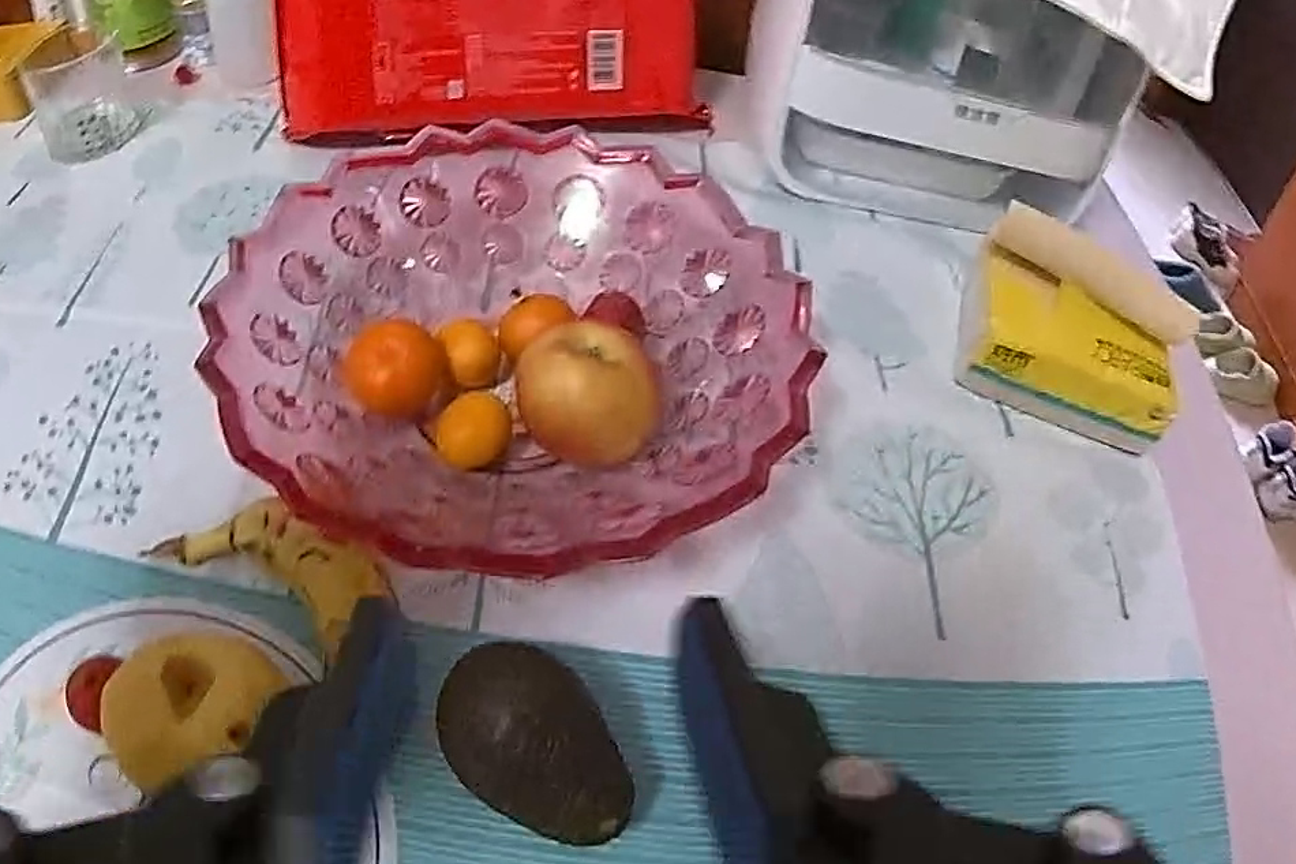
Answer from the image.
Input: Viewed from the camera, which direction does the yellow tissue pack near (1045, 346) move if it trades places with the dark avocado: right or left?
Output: Left
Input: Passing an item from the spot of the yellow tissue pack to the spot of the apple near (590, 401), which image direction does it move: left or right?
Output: Left
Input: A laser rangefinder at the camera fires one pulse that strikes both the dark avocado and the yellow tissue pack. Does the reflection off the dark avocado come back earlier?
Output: Yes
